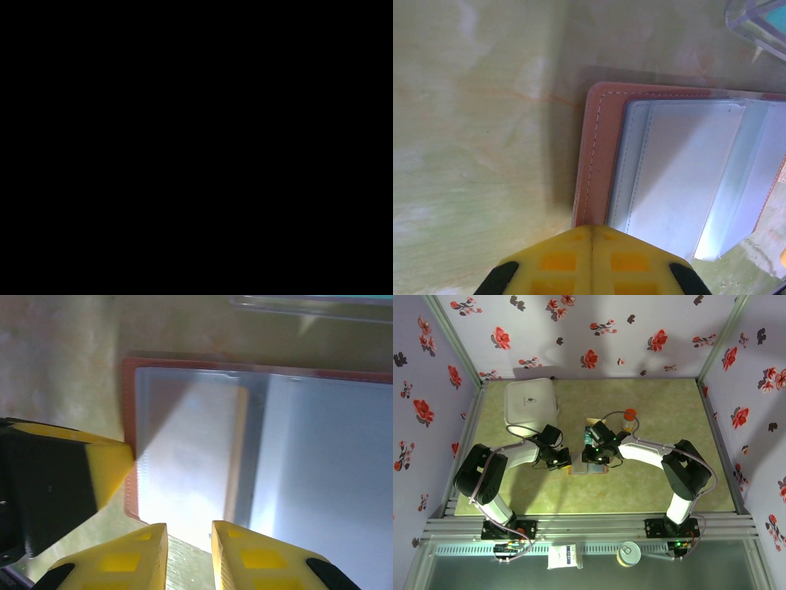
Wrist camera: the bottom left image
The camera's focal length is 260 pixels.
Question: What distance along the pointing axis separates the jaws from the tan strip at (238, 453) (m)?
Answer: 0.043m.

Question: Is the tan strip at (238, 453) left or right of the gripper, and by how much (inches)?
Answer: 1.0in right.

